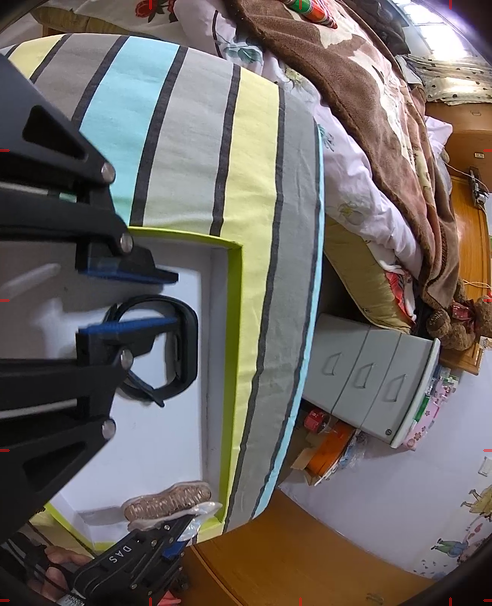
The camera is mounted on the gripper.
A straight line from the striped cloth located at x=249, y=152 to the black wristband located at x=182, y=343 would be 14.1 centimeters long.
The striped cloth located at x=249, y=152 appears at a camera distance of 14.7 centimeters.
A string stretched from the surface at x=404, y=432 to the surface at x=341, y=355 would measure 40.8 centimeters.
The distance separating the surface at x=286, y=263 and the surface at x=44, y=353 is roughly 18.1 centimeters.
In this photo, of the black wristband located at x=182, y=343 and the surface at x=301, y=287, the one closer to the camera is the black wristband located at x=182, y=343.
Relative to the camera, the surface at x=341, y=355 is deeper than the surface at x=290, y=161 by 66.1 centimeters.
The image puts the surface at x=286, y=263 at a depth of 18.2 centimeters.
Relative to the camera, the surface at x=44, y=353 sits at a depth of 9.7 centimeters.
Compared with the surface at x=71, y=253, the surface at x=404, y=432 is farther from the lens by 42.8 centimeters.
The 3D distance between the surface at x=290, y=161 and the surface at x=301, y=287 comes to 11.1 centimeters.
